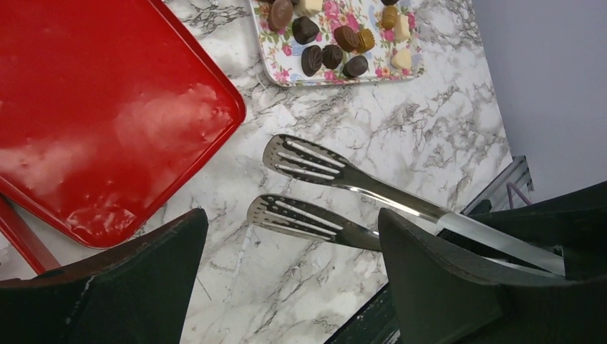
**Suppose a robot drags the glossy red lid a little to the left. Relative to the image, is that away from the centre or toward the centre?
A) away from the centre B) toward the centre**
A

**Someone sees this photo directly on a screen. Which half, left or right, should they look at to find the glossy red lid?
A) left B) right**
A

